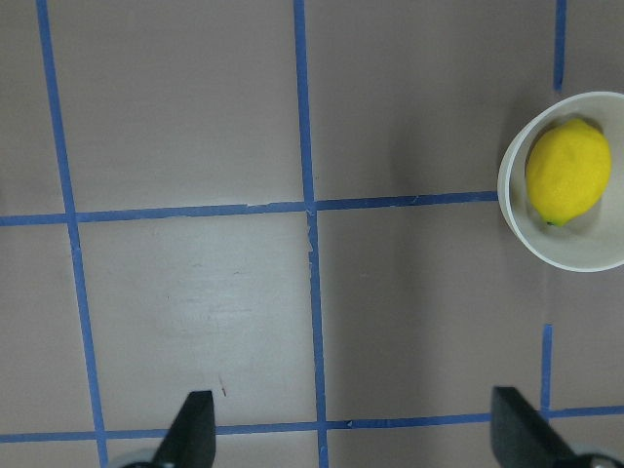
Question: How far from the camera would you say point (417, 244) is? Tell me briefly.
Answer: About 17.9 inches from the camera.

Question: Please estimate how far point (502, 182) lies from point (417, 244). Tell me briefly.
Answer: Best guess: 4.1 inches.

Question: am i right that point (502, 182) is further from camera than point (275, 331)
Answer: No

Question: If I'm looking through this camera, how far away is point (296, 435)? Tell me briefly.
Answer: Depth: 19.3 inches.

Question: Does point (80, 35) sit beyond the 30 inches mark from the camera?
Answer: No

Question: If I'm looking through this camera, how far away is point (435, 160)? Tell me briefly.
Answer: Roughly 17.4 inches from the viewpoint.

